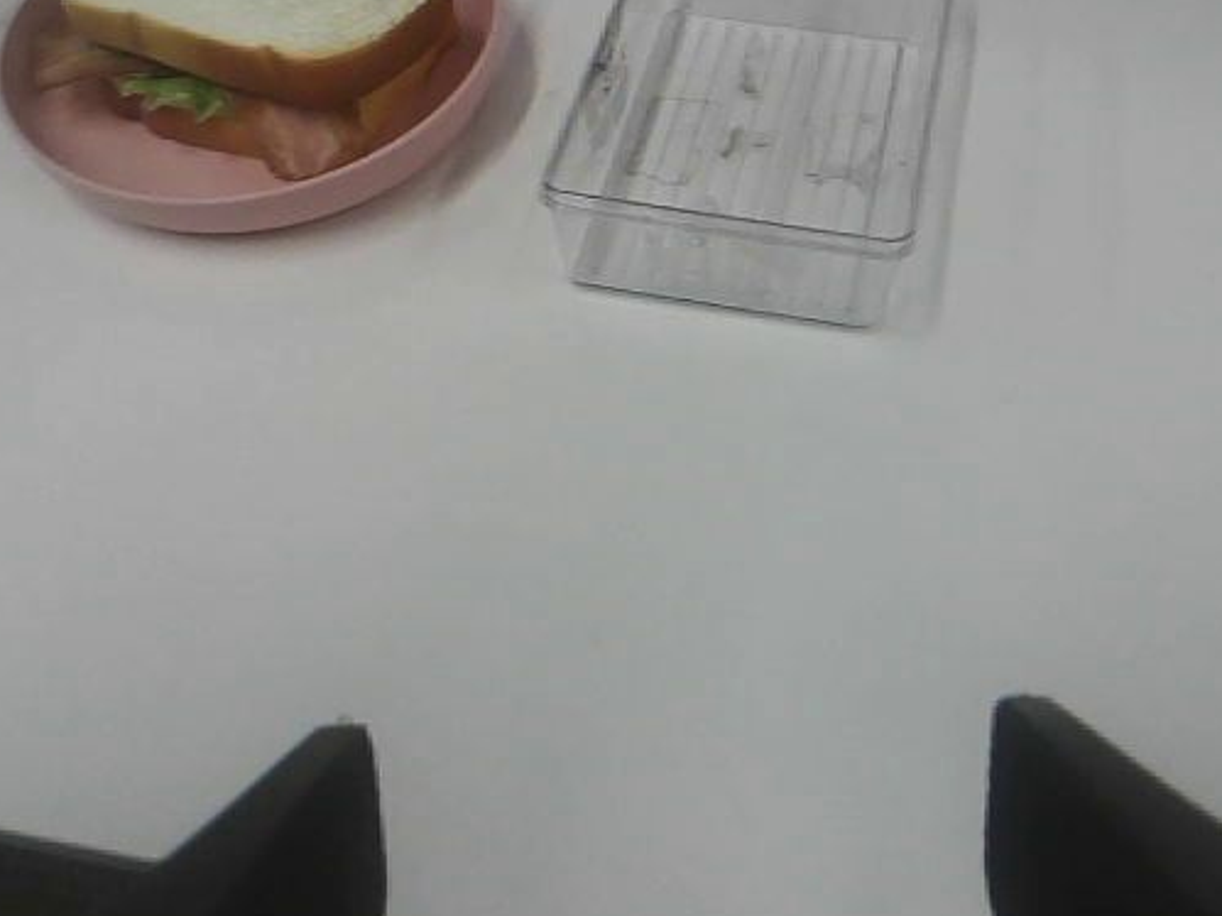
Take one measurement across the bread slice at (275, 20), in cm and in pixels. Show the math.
Real size: about 14.8 cm
Endpoints: (69, 20), (451, 20)
Apparent size = 451 - 69 = 382 px
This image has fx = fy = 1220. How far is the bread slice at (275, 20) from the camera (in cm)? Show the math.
Depth = focal length * real size / apparent size = 1220 * 14.8 / 382 = 47.3 cm
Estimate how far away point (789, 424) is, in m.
0.420
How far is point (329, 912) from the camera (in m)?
0.101
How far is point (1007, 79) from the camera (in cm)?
52.1
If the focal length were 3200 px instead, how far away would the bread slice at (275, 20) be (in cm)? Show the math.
Depth = focal length * real size / apparent size = 3200 * 14.8 / 382 = 124.0 cm
